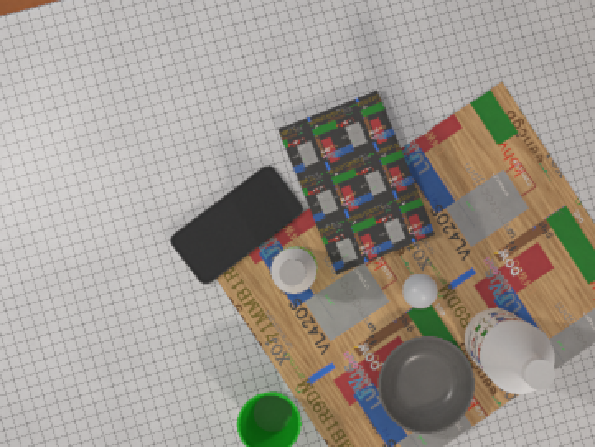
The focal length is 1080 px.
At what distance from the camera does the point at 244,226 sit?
52.29 inches

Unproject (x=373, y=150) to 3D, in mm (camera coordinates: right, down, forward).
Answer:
(93, -89, 1317)

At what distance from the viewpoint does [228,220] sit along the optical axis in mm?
1329

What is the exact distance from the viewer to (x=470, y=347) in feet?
4.159

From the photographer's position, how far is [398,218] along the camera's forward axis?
1.317 metres

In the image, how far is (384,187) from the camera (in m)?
1.317

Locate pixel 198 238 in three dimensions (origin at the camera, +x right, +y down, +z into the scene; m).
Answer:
(-0.118, 0.018, 1.330)

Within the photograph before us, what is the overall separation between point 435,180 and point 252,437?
0.380 metres

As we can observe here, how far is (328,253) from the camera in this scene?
1.320 m

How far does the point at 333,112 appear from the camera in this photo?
1.318 metres

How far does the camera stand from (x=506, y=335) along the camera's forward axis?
1.126 metres

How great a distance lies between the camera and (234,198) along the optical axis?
132.8 centimetres

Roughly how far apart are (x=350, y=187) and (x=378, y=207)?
0.138 feet

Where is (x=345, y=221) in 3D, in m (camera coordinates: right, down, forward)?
(0.059, -0.002, 1.319)
